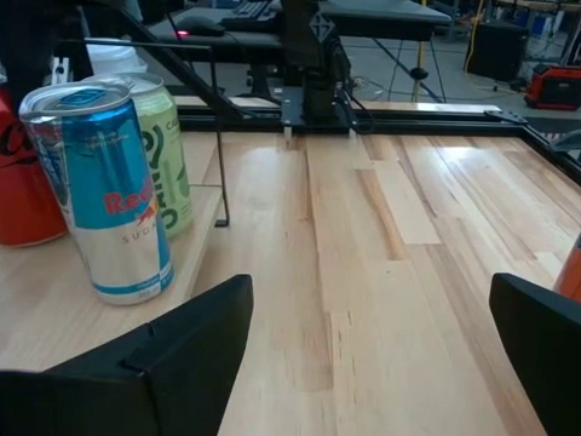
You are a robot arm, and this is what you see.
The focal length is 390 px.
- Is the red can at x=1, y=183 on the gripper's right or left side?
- Left.
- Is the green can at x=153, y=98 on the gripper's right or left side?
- Left.
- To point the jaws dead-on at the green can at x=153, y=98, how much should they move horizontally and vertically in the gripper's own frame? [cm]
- Left: 13.7 centimeters; up: 4.0 centimeters.
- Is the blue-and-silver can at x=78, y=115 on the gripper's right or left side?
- Left.
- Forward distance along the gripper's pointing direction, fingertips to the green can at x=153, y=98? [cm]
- Approx. 18.2 centimeters.
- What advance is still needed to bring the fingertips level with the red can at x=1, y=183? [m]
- Approx. 0.171 meters.
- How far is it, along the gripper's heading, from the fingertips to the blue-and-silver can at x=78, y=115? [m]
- Approx. 0.105 meters.
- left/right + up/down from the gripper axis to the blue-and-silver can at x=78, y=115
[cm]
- Left: 14.2 centimeters; up: 3.6 centimeters.
